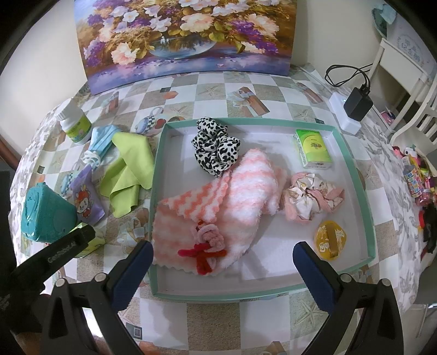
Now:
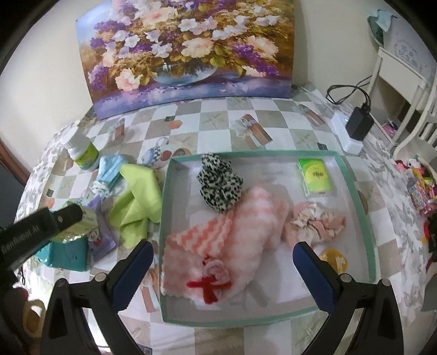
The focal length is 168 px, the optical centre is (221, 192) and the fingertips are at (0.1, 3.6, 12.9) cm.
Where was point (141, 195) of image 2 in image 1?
[133, 162]
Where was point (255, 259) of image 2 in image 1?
[252, 225]
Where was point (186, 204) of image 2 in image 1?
[180, 169]
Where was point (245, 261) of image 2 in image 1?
[241, 226]
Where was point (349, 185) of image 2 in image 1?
[347, 160]
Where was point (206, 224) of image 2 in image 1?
[200, 189]
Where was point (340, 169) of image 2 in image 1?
[338, 144]
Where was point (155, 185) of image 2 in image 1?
[148, 151]
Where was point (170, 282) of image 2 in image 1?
[161, 251]
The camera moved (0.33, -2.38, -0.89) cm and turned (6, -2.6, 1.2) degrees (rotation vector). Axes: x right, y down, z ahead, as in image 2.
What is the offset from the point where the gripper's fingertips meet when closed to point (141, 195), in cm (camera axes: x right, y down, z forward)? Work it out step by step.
In image 1: (133, 162)
Lens distortion: too large to triangulate
Depth ≈ 24.8 cm
Right of the camera ≈ -12.8 cm
Down from the camera ≈ 0.5 cm
Offset = (right, down, depth) − fingertips = (-12.8, 0.5, 24.8) − (0.1, 3.6, 12.9) = (-12.9, -3.1, 11.9) cm
Is that point where the fingertips would close? no
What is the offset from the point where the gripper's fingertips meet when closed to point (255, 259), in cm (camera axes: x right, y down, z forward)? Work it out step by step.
In image 1: (252, 225)
Lens distortion: too large to triangulate
Depth ≈ 16.8 cm
Right of the camera ≈ 3.6 cm
Down from the camera ≈ 7.2 cm
Offset = (right, down, depth) − fingertips = (3.6, 7.2, 16.8) − (0.1, 3.6, 12.9) = (3.5, 3.6, 3.9) cm
Is that point where the fingertips would close? no
